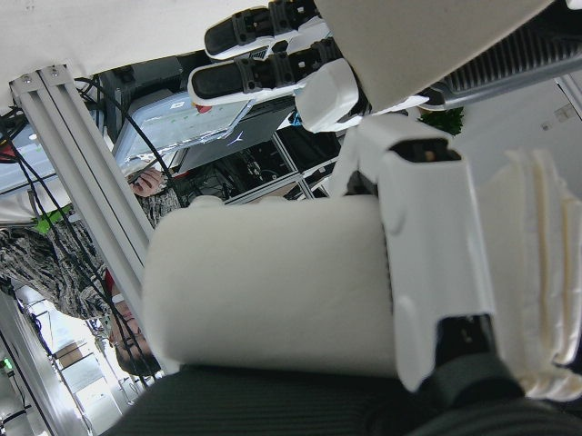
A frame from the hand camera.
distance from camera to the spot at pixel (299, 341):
9.9 centimeters
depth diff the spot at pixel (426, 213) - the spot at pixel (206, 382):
-2.3 centimeters
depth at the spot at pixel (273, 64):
25.7 centimeters
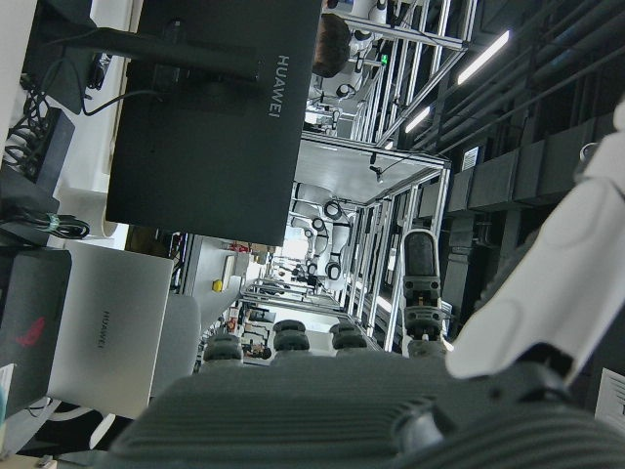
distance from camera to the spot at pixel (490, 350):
9.4 centimeters
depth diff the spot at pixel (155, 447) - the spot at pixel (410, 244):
-14.6 centimeters
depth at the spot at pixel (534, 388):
8.2 centimeters
